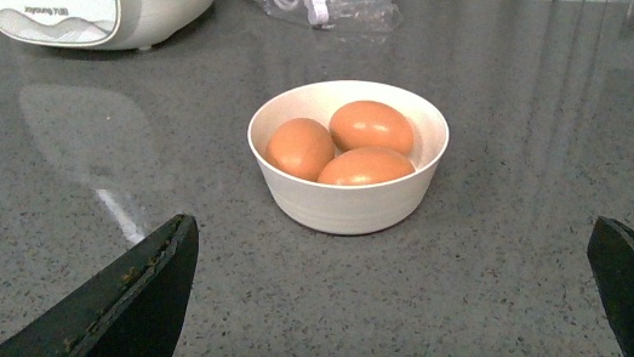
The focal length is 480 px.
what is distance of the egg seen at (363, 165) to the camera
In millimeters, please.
I'd say 256 millimeters.
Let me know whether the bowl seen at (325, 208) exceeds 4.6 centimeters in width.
yes
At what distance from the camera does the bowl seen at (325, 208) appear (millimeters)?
251 millimeters.
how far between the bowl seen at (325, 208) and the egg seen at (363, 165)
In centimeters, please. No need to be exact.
roughly 3 centimeters
